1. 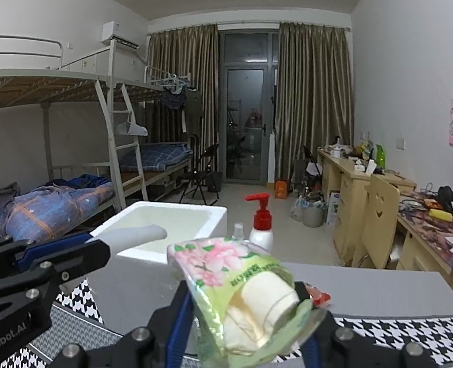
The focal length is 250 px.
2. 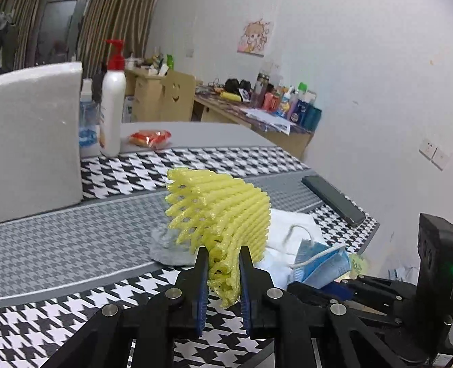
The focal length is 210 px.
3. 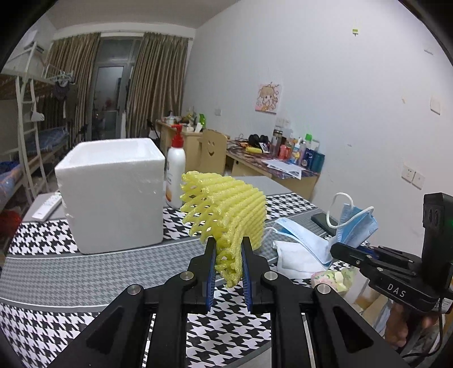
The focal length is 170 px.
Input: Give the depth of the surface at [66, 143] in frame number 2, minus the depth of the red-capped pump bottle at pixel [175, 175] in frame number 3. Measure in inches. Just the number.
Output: -8.5
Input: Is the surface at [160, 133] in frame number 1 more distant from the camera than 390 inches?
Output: nope
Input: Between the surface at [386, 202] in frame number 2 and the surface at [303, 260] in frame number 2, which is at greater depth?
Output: surface at [386, 202] in frame number 2
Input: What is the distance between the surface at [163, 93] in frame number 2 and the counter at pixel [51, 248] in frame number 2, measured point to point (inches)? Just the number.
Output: 53.1
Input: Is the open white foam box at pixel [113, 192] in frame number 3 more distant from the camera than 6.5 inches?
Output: yep
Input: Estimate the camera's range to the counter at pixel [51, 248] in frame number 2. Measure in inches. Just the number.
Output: 6.0
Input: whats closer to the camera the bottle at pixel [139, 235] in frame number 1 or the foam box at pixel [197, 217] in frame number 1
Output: bottle
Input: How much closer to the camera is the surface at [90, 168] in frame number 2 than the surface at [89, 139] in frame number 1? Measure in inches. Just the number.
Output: 100.9
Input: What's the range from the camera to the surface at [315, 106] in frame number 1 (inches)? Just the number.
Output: 137.1
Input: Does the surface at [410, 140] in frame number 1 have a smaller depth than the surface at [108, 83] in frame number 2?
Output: nope
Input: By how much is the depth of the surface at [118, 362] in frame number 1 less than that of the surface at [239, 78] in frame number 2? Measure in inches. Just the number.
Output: 59.1
